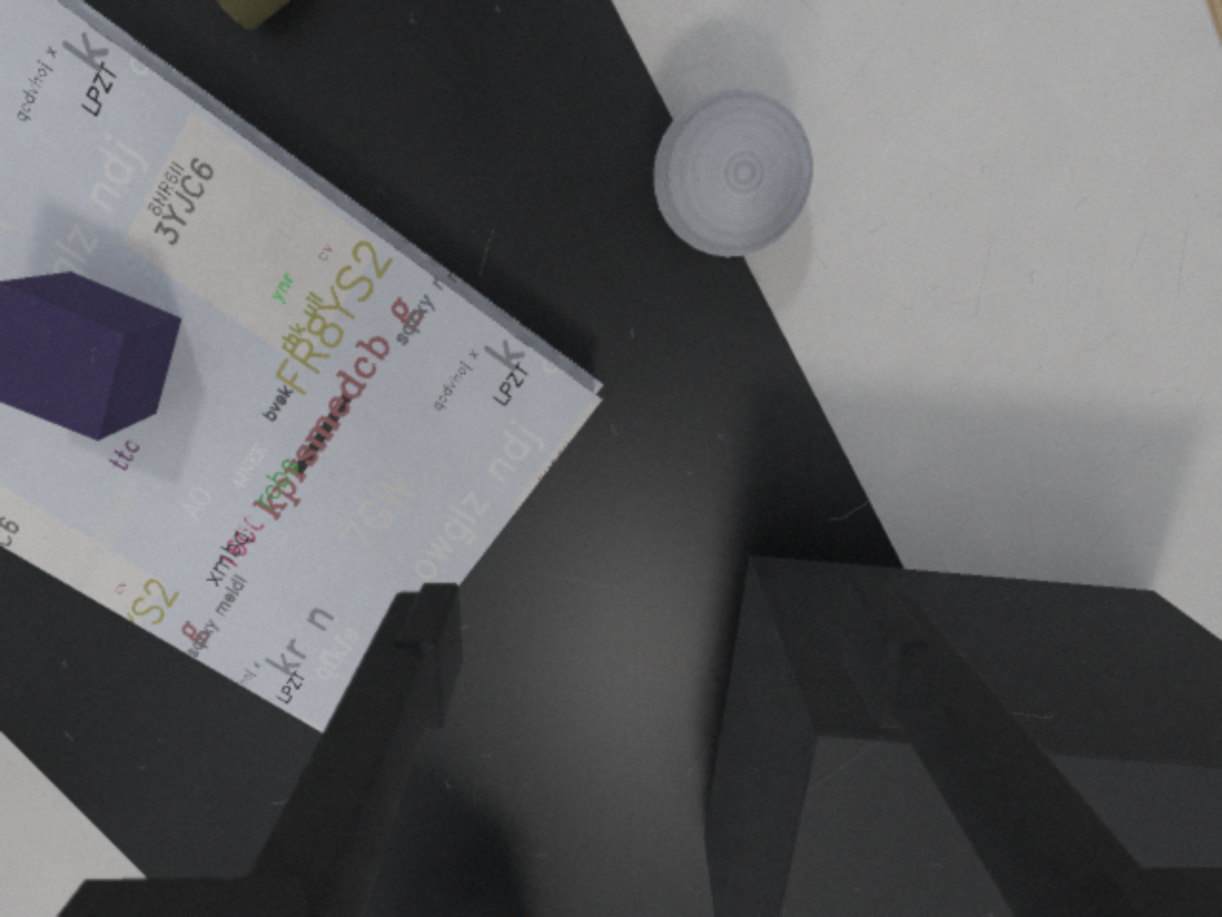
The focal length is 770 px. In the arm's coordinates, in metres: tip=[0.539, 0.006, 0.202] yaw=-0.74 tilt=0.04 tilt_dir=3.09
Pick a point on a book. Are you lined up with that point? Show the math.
Book: pixel (275, 384)
Where the gripper would land: (637, 425)
Error right in the picture ≈ -0.102 m
Error up in the picture ≈ 0.017 m
Picture right, in the arm's axes = (cos(yaw), sin(yaw)) = (cos(-0.74), sin(-0.74)) = (0.738, -0.674)
Picture up, in the arm's axes = (-sin(yaw), cos(yaw)) = (0.674, 0.738)
Move = error right * picture right + error up * picture up = -0.102 * (0.738, -0.674) + 0.017 * (0.674, 0.738) = (-0.064, 0.081) m
Goal = tip + move = (0.539, 0.006) + (-0.064, 0.081) = (0.475, 0.087) m
Length of the move = sqrt((-0.064)^2 + 0.081^2) = 0.103 m
Lined up (within 0.02 m)? 0.103 >= 0.02, so no
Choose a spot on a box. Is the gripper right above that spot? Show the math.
Box: pixel (865, 793)
Where the gripper would land: (637, 425)
Error right in the picture ≈ 0.050 m
Error up in the picture ≈ -0.059 m
Picture right, in the arm's axes = (cos(yaw), sin(yaw)) = (cos(-0.74), sin(-0.74)) = (0.738, -0.674)
Picture up, in the arm's axes = (-sin(yaw), cos(yaw)) = (0.674, 0.738)
Move = error right * picture right + error up * picture up = 0.050 * (0.738, -0.674) + (-0.059) * (0.674, 0.738) = (-0.003, -0.077) m
Goal = tip + move = (0.539, 0.006) + (-0.003, -0.077) = (0.536, -0.071) m
Length of the move = sqrt((-0.003)^2 + (-0.077)^2) = 0.077 m
Lined up (within 0.02 m)? 0.077 >= 0.02, so no
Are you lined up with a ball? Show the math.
Ball: pixel (734, 172)
Where the gripper would land: (637, 425)
Error right in the picture ≈ 0.020 m
Error up in the picture ≈ 0.072 m
Picture right, in the arm's axes = (cos(yaw), sin(yaw)) = (cos(-0.74), sin(-0.74)) = (0.738, -0.674)
Picture up, in the arm's axes = (-sin(yaw), cos(yaw)) = (0.674, 0.738)
Move = error right * picture right + error up * picture up = 0.020 * (0.738, -0.674) + 0.072 * (0.674, 0.738) = (0.063, 0.040) m
Goal = tip + move = (0.539, 0.006) + (0.063, 0.040) = (0.602, 0.046) m
Length of the move = sqrt(0.063^2 + 0.040^2) = 0.075 m
Lined up (within 0.02 m)? 0.075 >= 0.02, so no
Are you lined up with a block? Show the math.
Block: pixel (83, 352)
Where the gripper would land: (637, 425)
Error right in the picture ≈ -0.136 m
Error up in the picture ≈ 0.030 m
Picture right, in the arm's axes = (cos(yaw), sin(yaw)) = (cos(-0.74), sin(-0.74)) = (0.738, -0.674)
Picture up, in the arm's axes = (-sin(yaw), cos(yaw)) = (0.674, 0.738)
Move = error right * picture right + error up * picture up = -0.136 * (0.738, -0.674) + 0.030 * (0.674, 0.738) = (-0.080, 0.114) m
Goal = tip + move = (0.539, 0.006) + (-0.080, 0.114) = (0.459, 0.120) m
Length of the move = sqrt((-0.080)^2 + 0.114^2) = 0.139 m
Lined up (within 0.02 m)? 0.139 >= 0.02, so no
